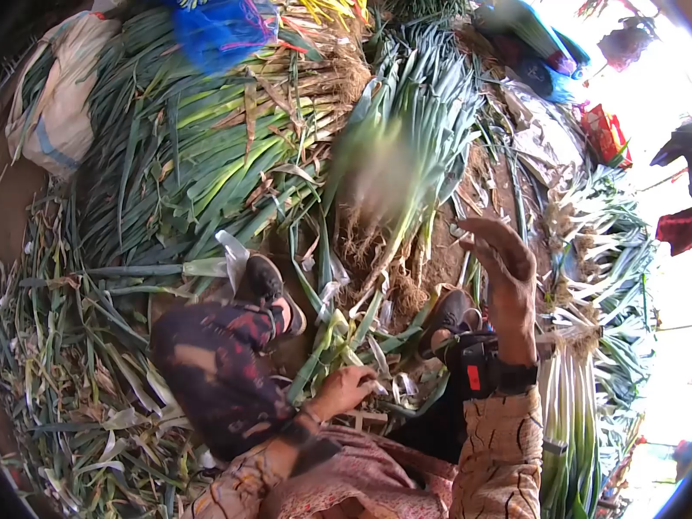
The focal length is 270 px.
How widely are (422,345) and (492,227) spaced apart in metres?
0.585

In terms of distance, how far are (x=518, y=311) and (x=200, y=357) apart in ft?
1.173

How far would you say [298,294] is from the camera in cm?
75.4

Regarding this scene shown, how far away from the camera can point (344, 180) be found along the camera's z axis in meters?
0.776

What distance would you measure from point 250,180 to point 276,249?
21.6 centimetres

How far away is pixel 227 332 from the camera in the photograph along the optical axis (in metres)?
0.349

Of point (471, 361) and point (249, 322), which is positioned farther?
point (249, 322)

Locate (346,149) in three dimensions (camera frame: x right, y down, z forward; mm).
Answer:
(3, -340, 773)

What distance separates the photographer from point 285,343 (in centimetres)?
71.1

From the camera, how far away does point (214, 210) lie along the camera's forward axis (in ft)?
2.277

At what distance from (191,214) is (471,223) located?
0.689 meters

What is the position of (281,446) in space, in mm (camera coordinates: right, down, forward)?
(-93, 274, 309)

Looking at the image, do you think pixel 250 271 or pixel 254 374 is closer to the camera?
pixel 254 374

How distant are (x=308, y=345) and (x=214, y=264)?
1.189ft

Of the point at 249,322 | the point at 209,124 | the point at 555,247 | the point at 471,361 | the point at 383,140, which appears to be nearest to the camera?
the point at 471,361

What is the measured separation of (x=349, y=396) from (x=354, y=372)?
4.7 cm

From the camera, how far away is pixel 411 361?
2.431 ft

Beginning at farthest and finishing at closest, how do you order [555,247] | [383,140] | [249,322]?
[555,247] → [383,140] → [249,322]

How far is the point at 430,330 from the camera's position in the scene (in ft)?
2.402

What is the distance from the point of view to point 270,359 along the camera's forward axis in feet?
2.271

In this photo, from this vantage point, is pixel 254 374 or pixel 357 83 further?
pixel 357 83

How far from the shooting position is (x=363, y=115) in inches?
27.42

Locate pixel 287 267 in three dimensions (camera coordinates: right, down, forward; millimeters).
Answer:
(-169, 23, 761)
